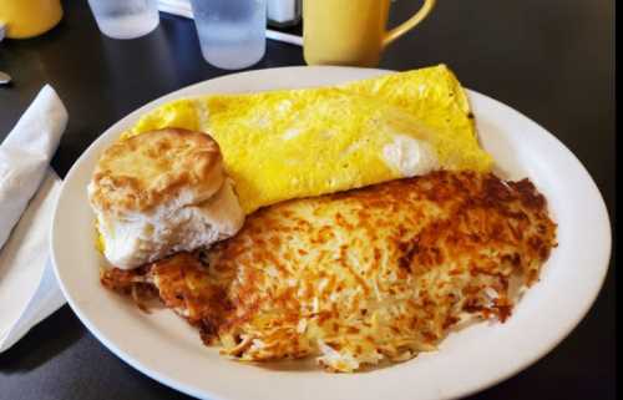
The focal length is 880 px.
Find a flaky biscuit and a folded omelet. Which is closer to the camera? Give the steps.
Flaky biscuit: at (156, 172), depth ≈ 45.9 cm
Folded omelet: at (332, 135), depth ≈ 51.9 cm
Depths: 45.9 < 51.9
Closer to the camera: flaky biscuit
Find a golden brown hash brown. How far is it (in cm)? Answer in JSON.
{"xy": [360, 268], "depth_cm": 45.9}
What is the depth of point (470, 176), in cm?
51.3
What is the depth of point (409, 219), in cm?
47.7
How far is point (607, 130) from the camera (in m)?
0.626
